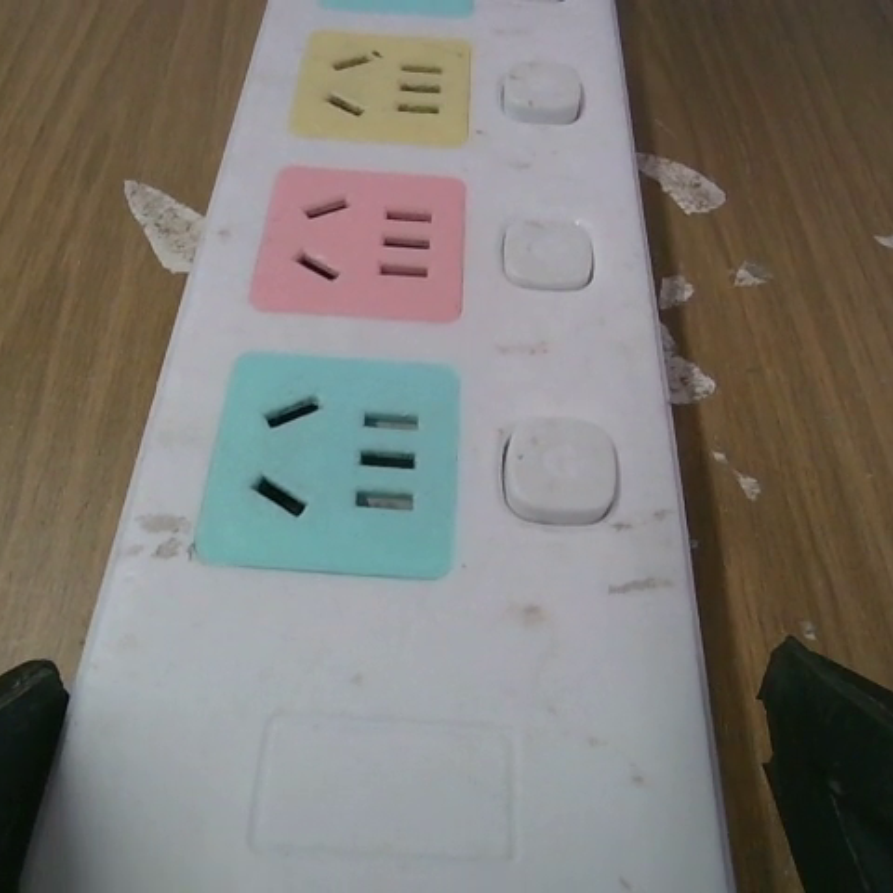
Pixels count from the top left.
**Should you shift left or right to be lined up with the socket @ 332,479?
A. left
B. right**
A

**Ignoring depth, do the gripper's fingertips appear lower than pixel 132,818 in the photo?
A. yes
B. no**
B

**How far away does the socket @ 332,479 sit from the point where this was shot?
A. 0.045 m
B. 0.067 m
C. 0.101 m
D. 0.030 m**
C

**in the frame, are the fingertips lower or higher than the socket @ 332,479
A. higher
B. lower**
B

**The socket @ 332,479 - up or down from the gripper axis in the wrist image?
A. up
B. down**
A

